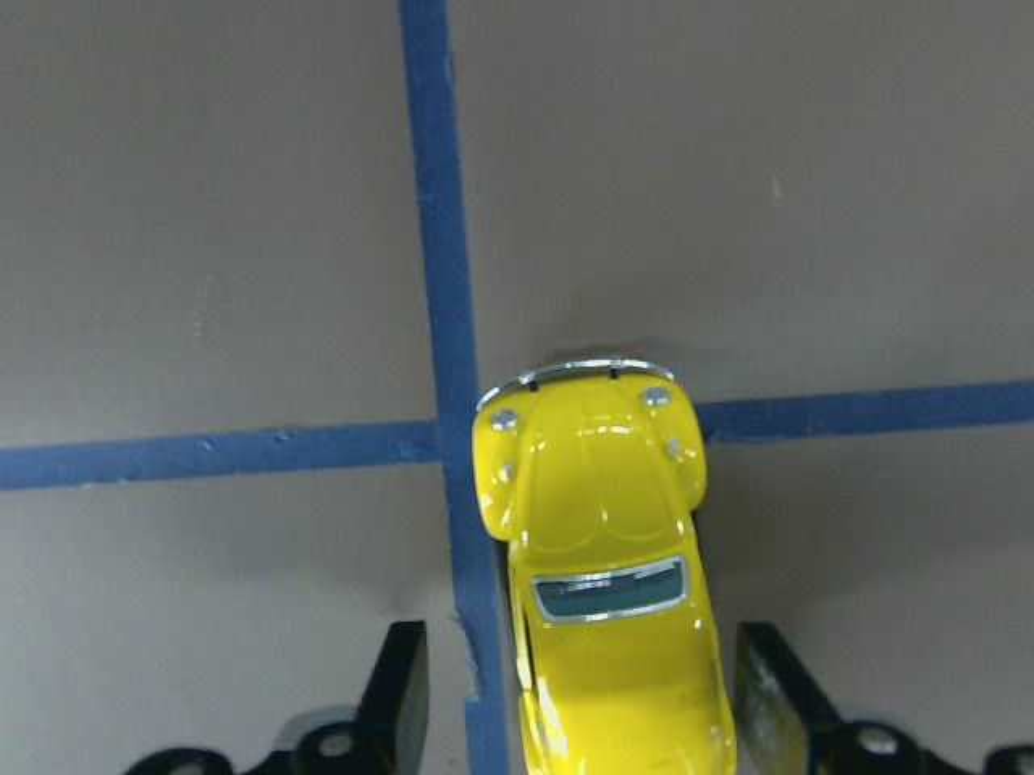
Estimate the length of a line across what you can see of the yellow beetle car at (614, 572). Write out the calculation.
Real span ≈ 3.7 cm
Endpoints: (508, 584), (701, 563)
Span in pixels = √((701 - 508)² + (584 - 563)²) = 194 px
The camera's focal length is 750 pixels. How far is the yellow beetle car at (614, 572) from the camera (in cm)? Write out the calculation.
Depth = focal length × real span / span in pixels = 750 × 3.7 / 194 = 14.3 cm
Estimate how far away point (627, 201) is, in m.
0.16
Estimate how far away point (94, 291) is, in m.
0.17
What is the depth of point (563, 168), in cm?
16.3
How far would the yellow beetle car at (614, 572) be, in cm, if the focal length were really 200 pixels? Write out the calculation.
Depth = focal length × real span / span in pixels = 200 × 3.7 / 194 = 3.8 cm
